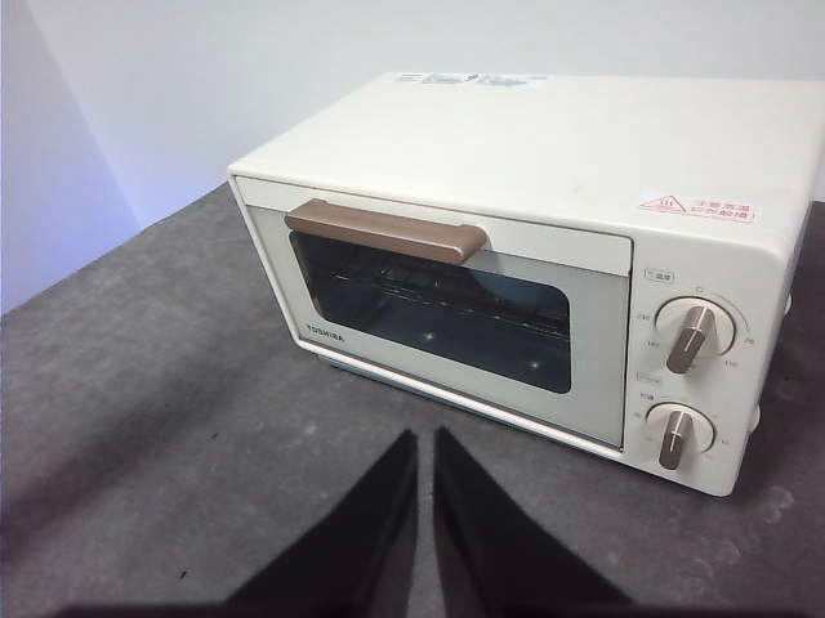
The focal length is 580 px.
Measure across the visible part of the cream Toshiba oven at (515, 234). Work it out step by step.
True size ≈ 35.7 cm
Edge pixels: (229, 174), (788, 292)
Size in the image = √((788 − 229)² + (292 − 174)²) = 571 px
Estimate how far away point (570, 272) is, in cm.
31.1
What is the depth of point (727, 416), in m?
0.31
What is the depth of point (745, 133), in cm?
32.8
